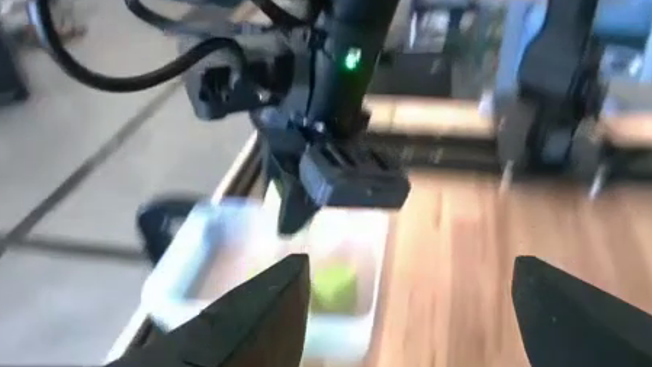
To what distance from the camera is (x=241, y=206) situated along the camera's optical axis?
473 millimetres

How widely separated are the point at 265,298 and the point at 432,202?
0.490 meters

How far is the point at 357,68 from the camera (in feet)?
0.899

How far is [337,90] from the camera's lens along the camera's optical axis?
0.282 metres

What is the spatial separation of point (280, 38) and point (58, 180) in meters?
2.359

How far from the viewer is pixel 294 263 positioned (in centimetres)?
9.9

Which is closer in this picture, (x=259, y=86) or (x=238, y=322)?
(x=238, y=322)

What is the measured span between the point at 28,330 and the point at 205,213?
1462mm

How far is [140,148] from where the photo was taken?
8.203 feet

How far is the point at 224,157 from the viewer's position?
237.4 centimetres

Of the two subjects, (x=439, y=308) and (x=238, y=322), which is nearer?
(x=238, y=322)

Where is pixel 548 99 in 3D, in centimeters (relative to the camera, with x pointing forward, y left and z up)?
(53.5, -26.3, 10.0)

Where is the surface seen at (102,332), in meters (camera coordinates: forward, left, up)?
(1.548, 0.702, -0.474)

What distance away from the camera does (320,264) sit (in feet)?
1.561

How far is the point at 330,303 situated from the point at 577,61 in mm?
375

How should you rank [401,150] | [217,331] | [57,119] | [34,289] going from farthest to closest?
[57,119] > [34,289] > [401,150] > [217,331]

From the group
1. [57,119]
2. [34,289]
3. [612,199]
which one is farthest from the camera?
[57,119]

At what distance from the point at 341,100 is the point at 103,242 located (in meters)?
1.869

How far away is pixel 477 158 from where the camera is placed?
0.591 meters

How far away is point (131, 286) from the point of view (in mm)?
1708

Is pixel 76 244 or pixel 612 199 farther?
pixel 76 244

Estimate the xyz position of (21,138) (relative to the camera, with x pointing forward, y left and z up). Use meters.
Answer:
(2.684, 1.616, 0.238)

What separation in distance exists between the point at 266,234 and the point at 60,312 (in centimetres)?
145.8
